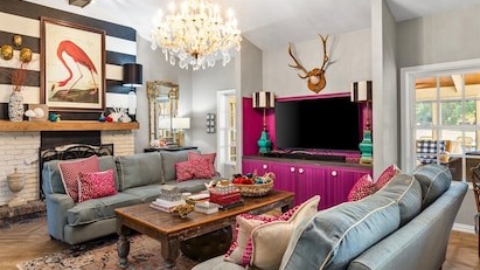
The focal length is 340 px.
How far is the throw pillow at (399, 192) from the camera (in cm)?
199.1
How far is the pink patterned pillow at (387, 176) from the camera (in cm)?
276.3
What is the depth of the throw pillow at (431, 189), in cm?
238.3
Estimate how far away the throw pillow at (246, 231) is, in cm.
178.2
